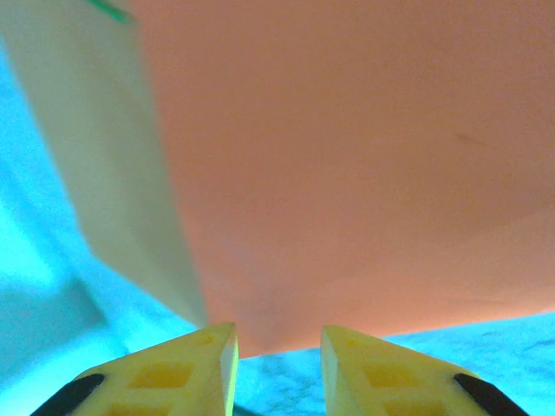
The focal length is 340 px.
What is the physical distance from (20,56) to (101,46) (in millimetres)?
129

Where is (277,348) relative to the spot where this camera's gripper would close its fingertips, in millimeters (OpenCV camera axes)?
(0, 59, 140)

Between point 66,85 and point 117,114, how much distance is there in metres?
0.062

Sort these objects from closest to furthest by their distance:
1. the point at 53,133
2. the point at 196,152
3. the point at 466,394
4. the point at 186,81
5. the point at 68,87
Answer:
1. the point at 466,394
2. the point at 186,81
3. the point at 196,152
4. the point at 68,87
5. the point at 53,133

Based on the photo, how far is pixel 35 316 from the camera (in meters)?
0.519

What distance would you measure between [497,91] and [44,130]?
353 mm

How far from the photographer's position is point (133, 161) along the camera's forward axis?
0.769 feet

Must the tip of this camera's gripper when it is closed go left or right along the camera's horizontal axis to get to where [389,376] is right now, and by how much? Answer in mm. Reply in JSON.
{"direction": "right", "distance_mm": 23}

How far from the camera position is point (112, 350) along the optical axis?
57.6 cm

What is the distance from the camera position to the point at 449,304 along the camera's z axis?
5.22 inches

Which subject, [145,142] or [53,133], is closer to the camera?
[145,142]

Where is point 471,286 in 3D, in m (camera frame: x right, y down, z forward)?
(0.071, 0.028, 0.123)

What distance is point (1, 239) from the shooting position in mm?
507

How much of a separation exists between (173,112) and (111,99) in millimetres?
62

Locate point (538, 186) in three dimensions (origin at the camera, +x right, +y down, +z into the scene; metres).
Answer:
(0.074, -0.007, 0.096)

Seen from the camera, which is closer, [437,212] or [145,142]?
[437,212]

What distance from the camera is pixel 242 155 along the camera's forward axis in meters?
0.165

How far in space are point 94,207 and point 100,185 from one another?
0.142 ft

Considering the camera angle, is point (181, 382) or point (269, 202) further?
point (269, 202)

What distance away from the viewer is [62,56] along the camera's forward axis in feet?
0.743

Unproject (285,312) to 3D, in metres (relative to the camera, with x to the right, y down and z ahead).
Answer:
(0.005, 0.061, 0.206)

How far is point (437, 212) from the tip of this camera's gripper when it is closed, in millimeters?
70

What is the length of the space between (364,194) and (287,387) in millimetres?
185

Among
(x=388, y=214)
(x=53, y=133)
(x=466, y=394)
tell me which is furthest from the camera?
(x=53, y=133)

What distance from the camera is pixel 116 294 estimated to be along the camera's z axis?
0.419 meters

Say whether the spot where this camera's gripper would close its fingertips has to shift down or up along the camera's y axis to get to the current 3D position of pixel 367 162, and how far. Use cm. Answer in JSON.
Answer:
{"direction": "up", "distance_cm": 5.4}

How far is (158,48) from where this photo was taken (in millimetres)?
165
